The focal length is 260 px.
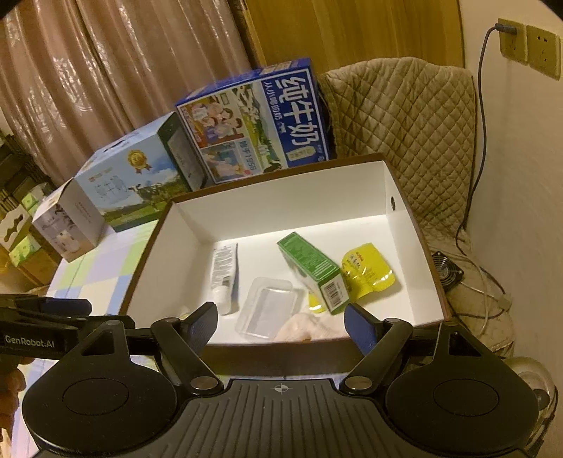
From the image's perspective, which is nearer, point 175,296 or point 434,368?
point 434,368

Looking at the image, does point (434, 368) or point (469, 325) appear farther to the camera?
point (469, 325)

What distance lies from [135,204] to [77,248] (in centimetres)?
25.5

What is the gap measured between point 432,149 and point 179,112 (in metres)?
0.597

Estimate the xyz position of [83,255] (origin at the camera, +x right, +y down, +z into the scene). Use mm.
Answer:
(-575, 33, 612)

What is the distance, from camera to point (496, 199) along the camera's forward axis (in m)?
0.515

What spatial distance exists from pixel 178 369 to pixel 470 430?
73 mm

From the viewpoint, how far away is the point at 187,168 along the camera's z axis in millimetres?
553

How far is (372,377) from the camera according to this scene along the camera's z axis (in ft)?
0.194

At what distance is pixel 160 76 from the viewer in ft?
3.611

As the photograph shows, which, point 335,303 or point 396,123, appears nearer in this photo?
point 335,303

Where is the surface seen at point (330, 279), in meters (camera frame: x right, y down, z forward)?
(0.053, 0.037, 0.272)

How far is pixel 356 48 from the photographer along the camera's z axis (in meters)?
0.439

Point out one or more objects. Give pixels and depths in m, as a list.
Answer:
- small fan (447, 270): 0.613 m
- carton (311, 268): 0.288 m
- box (281, 197): 0.396 m

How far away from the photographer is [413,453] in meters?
0.033

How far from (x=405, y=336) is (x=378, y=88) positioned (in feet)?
1.842

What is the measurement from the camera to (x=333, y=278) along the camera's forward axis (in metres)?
0.273

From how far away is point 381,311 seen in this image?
0.310 metres
